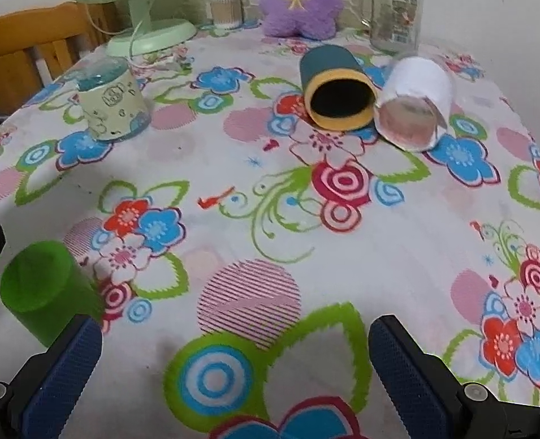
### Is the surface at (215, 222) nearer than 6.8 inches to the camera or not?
no

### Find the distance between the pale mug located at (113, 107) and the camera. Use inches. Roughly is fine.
roughly 11 inches

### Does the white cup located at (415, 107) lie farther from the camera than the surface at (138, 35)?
no

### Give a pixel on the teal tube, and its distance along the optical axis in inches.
(336, 93), 13 inches

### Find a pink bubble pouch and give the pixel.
I can't see the pink bubble pouch here.

